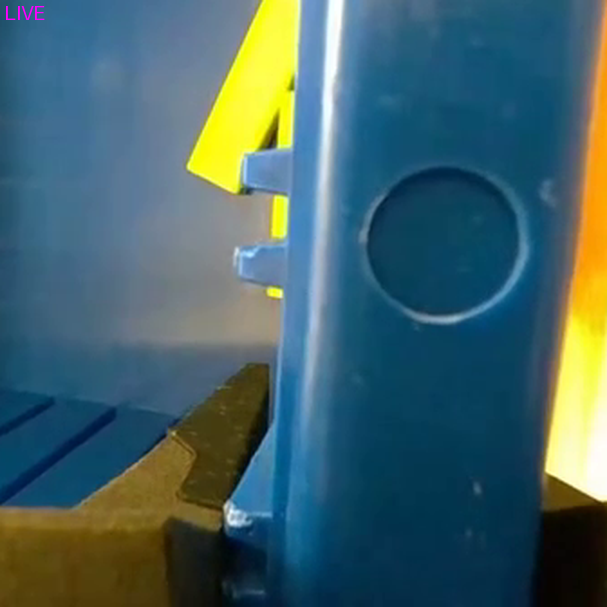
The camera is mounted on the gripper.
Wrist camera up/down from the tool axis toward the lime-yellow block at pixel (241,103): Up.
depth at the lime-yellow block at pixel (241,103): 248 millimetres.
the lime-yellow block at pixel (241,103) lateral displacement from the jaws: Left: 18 millimetres.
